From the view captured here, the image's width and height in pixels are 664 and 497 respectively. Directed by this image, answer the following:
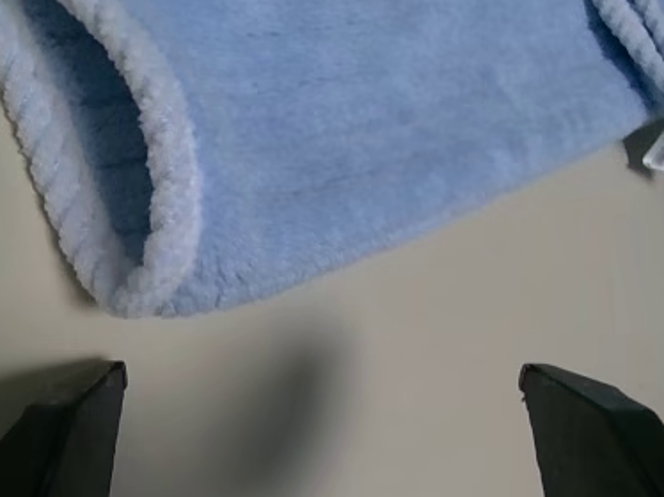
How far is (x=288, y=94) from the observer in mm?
144

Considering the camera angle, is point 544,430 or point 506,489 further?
point 506,489

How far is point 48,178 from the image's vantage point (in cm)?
12.5

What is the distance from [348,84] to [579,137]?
0.083 metres

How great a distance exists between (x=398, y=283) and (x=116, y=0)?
10.7 cm

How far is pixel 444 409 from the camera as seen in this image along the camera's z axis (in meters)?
0.198

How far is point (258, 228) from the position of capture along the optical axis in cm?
12.7

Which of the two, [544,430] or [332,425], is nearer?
[544,430]

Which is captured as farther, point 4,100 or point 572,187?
point 572,187

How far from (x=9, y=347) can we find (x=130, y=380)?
25 millimetres

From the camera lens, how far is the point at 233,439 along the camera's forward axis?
0.150 metres

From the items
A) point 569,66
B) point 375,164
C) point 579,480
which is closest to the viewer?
point 579,480

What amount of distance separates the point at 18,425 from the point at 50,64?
6.8cm

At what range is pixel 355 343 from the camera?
0.592ft

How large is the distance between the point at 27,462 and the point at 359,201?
84mm

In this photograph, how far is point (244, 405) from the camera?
15.4 centimetres

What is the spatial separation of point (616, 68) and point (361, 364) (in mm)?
129

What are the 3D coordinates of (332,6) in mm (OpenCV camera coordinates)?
(0, -52, 157)

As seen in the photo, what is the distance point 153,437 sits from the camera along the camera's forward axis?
138 millimetres

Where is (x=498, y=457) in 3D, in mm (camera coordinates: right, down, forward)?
(49, 62, 209)

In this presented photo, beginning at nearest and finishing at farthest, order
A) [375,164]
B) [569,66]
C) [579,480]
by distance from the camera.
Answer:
[579,480]
[375,164]
[569,66]

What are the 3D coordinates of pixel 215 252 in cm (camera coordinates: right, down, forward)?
(-2.0, 0.1, 12.0)

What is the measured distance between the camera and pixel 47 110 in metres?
0.125
